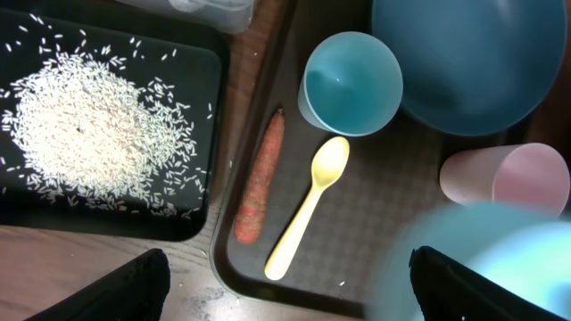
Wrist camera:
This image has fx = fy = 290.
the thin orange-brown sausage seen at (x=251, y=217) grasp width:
2.0cm
